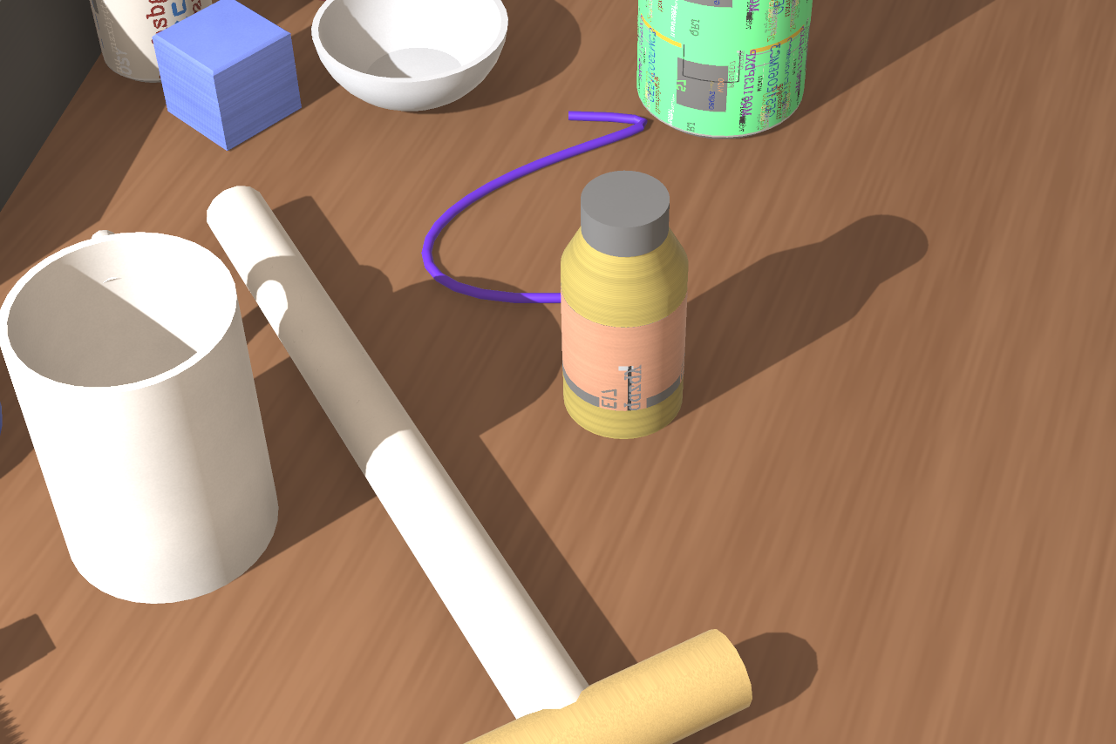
closer to viewer the bowl at <410, 48> vs the bottle at <623, 309>	the bottle
closer to viewer pixel <503, 578> vs pixel <515, 96>	pixel <503, 578>
closer to viewer pixel <59, 407> vs pixel <639, 139>	pixel <59, 407>
closer to viewer pixel <636, 130> vs pixel <670, 302>	pixel <670, 302>
